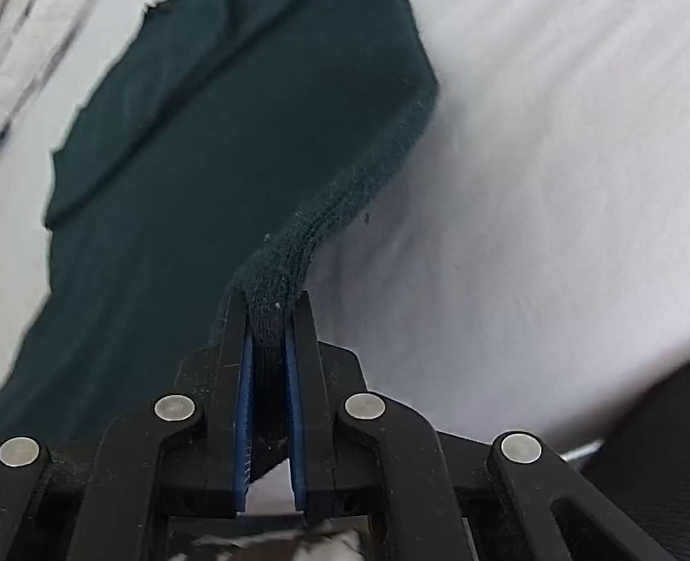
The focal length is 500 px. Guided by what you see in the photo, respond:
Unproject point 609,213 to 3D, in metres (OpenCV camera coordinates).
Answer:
(0.122, -0.025, 0.209)

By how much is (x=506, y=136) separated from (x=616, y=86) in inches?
2.63

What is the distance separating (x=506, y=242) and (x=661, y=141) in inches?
3.61

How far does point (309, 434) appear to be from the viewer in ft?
0.274

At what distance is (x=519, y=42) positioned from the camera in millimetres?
257

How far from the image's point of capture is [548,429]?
208 mm

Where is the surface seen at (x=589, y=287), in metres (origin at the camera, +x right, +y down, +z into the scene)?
(0.110, 0.007, 0.210)

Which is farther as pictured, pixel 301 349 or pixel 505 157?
pixel 505 157

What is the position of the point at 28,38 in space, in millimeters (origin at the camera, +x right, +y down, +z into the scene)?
(-709, -527, 884)

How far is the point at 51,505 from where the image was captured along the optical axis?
0.065 m

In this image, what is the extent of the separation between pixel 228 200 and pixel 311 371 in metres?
0.293

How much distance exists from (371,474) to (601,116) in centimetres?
21.5

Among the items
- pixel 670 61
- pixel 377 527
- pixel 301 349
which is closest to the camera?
pixel 377 527

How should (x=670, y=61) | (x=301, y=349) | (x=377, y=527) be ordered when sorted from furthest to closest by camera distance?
1. (x=670, y=61)
2. (x=301, y=349)
3. (x=377, y=527)

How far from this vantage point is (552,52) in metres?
0.242

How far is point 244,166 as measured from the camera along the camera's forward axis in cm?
36.3

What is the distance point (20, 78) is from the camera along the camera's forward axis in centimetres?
94.3

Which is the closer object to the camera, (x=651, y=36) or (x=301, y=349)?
(x=301, y=349)

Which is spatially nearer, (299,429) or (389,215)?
(299,429)

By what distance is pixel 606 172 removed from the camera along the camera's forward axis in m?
0.213

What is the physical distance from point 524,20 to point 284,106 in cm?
18.2

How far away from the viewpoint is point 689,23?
0.612 ft

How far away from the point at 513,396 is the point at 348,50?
24.5 centimetres
